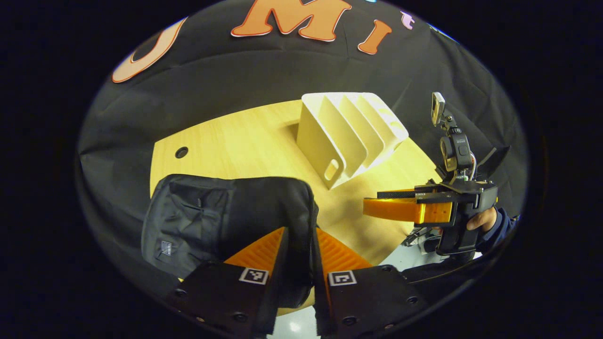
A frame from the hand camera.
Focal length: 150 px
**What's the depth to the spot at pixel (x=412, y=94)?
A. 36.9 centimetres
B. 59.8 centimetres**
B

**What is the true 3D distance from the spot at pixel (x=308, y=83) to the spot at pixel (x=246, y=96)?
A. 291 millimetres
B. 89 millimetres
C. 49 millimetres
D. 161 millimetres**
A

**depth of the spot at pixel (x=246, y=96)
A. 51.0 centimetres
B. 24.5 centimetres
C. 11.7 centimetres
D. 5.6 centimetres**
A

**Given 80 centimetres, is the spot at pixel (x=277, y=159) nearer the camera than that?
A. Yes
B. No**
A

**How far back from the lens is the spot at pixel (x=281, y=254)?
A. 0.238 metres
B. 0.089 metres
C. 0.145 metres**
B

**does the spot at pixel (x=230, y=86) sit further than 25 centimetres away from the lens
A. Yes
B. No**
A

